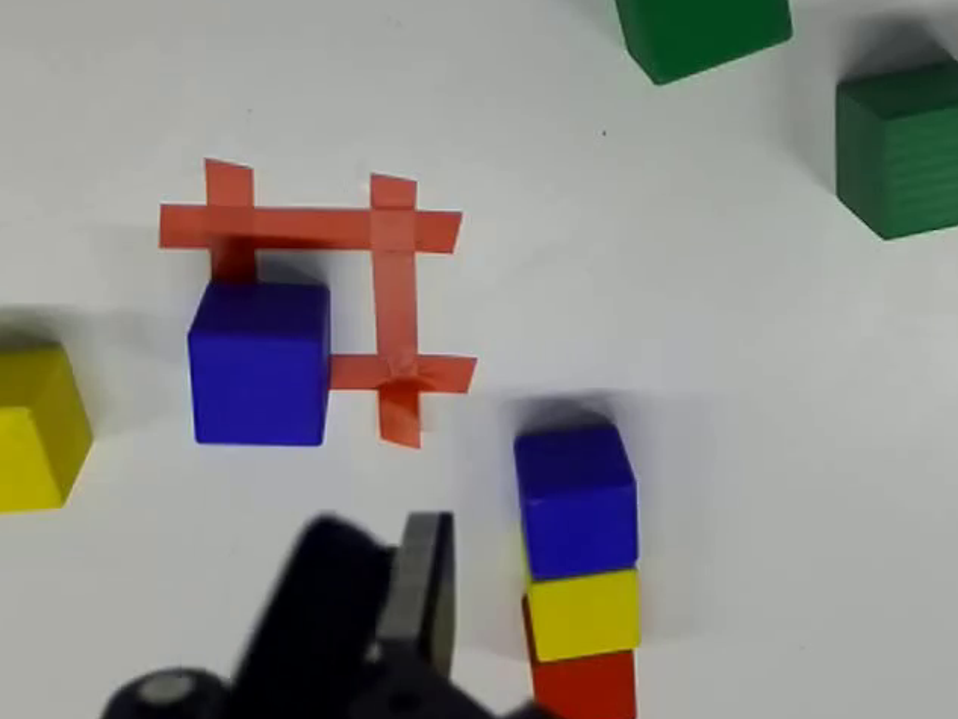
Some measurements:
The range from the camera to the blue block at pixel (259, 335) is 15 inches.
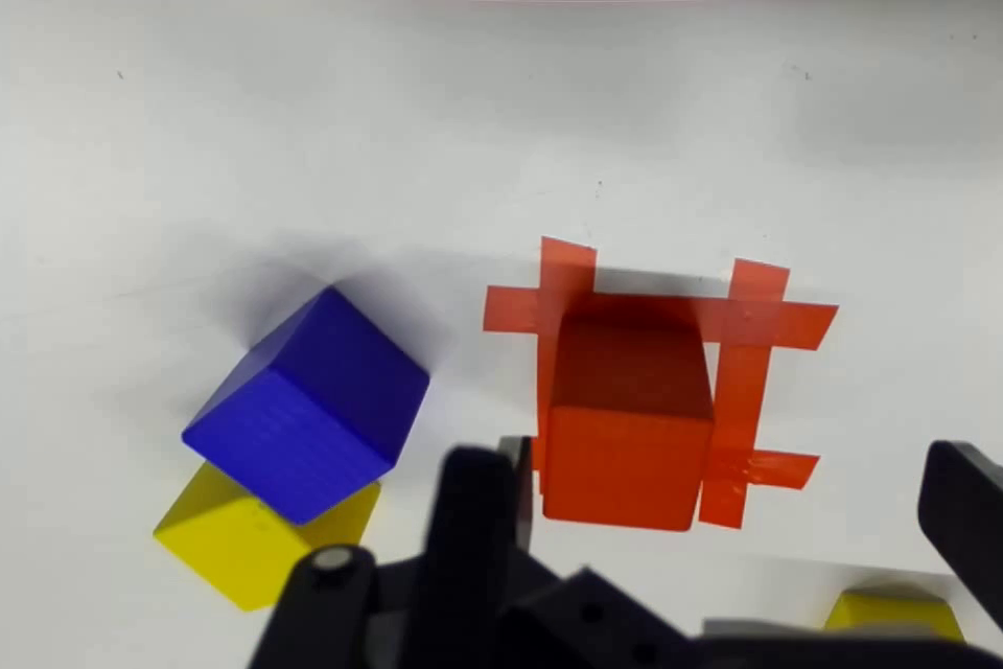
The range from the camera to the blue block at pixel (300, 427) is 9 inches.
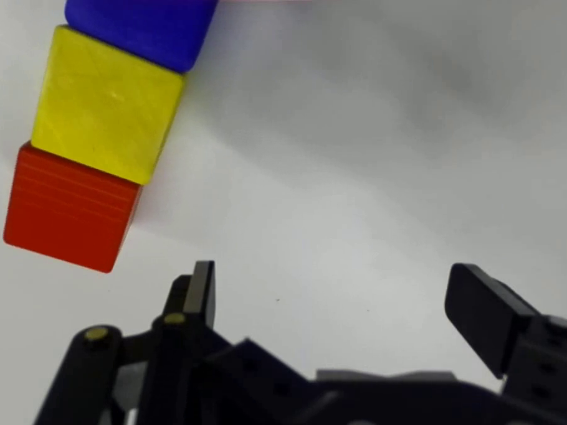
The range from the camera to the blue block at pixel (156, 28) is 6 inches.
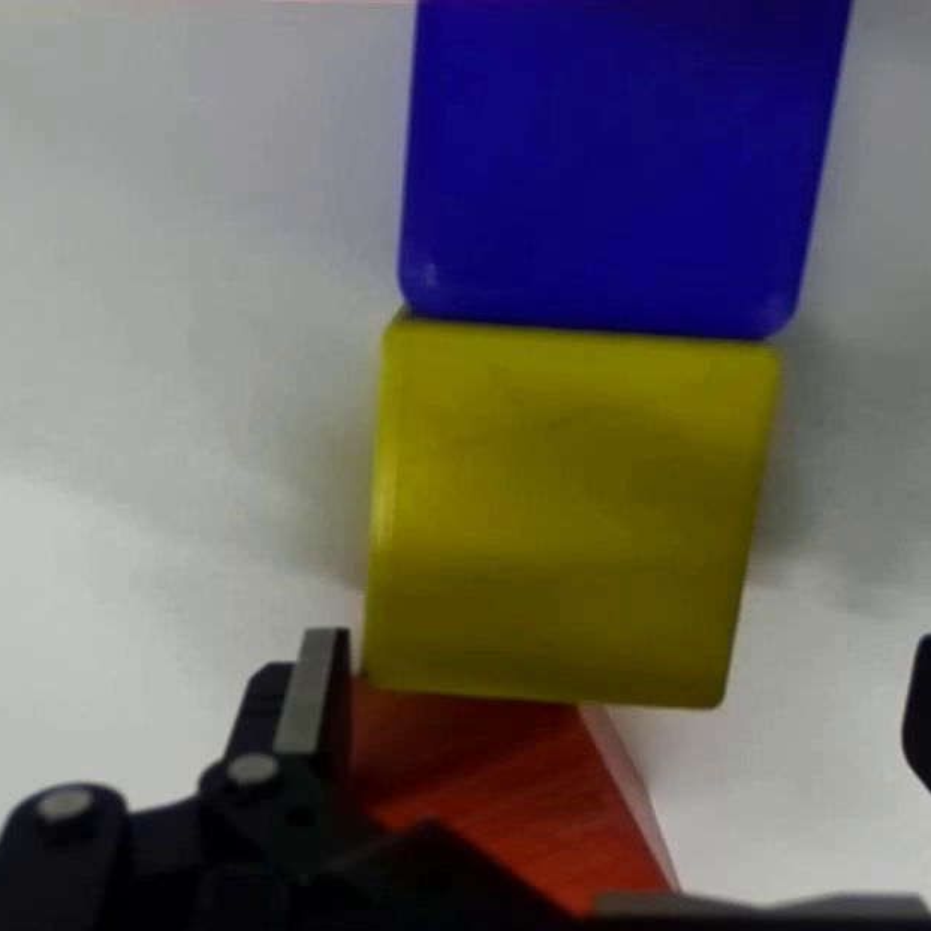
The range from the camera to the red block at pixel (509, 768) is 6 inches.
